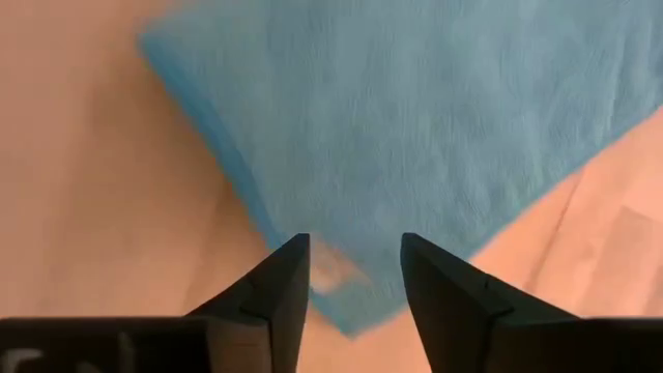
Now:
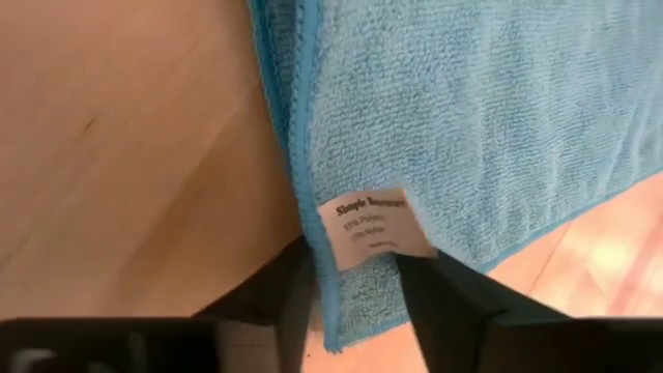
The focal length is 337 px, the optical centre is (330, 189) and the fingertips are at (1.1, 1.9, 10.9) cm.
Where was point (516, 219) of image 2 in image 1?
[499, 195]
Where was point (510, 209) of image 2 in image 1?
[489, 189]
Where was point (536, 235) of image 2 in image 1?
[530, 200]
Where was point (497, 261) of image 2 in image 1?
[489, 236]
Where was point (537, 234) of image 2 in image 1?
[531, 199]
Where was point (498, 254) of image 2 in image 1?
[487, 231]
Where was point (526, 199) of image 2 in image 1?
[507, 173]
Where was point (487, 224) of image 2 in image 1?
[467, 209]
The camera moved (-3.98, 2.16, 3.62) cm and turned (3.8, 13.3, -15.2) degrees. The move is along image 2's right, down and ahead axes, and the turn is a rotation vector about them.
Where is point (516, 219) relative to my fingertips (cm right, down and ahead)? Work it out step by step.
In image 1: (499, 195)
Lens distortion: small
Corrected for the turn = (499, 195) rotated by (-3.8, -13.3, 15.2) degrees = (402, 247)
Disparity in x = 402 − 516 = -114 px
Pixels from centre = 402 − 330 = 72 px
Depth = (focal length × move right − pixels from centre × move ahead) / disparity = (337 × (-3.98) − 72 × 3.62) / (-114) = (-1341.26 − 260.64) / (-114) = -1601.9 / (-114) = 14.1 cm
Right of the camera = (x − centre x) × depth / focal length = (516 − 330) × 14.1 / 337 = 7.8 cm
Down from the camera = (y − centre y) × depth / focal length = (219 − 189) × 14.1 / 337 = 1.3 cm
Offset = (right, down, depth) − fingertips = (7.8, 1.3, 14.1) − (1.1, 1.9, 10.9) = (6.7, -0.6, 3.2) cm
Between the fingers? no
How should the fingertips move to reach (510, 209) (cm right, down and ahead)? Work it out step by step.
In image 1: (489, 189)
Lens distortion: small
Corrected for the turn = (489, 189) rotated by (-3.8, -13.3, 15.2) degrees = (395, 239)
Disparity in x = 395 − 510 = -115 px
Pixels from centre = 395 − 330 = 65 px
Depth = (focal length × move right − pixels from centre × move ahead) / disparity = (337 × (-3.98) − 65 × 3.62) / (-115) = (-1341.26 − 235.3) / (-115) = -1576.56 / (-115) = 13.7 cm
Right of the camera = (x − centre x) × depth / focal length = (510 − 330) × 13.7 / 337 = 7.3 cm
Down from the camera = (y − centre y) × depth / focal length = (209 − 189) × 13.7 / 337 = 0.8 cm
Offset = (right, down, depth) − fingertips = (7.3, 0.8, 13.7) − (1.1, 1.9, 10.9) = (6.2, -1.1, 2.8) cm
Between the fingers? no
